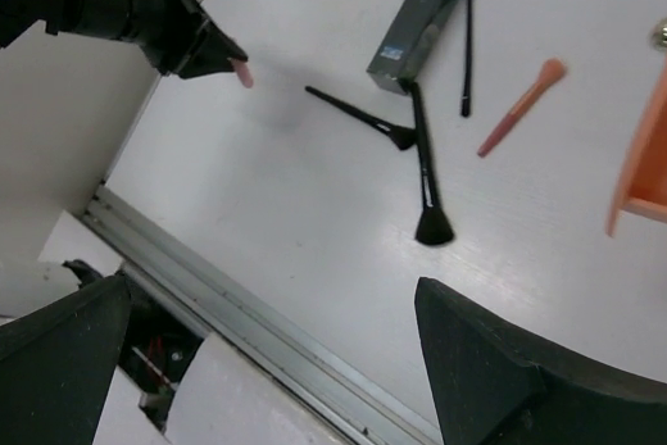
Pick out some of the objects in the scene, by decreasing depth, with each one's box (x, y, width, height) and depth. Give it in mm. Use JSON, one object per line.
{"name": "black makeup brush", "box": [305, 86, 112, 65], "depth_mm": 561}
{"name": "black makeup brush", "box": [407, 81, 47, 165], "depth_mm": 515}

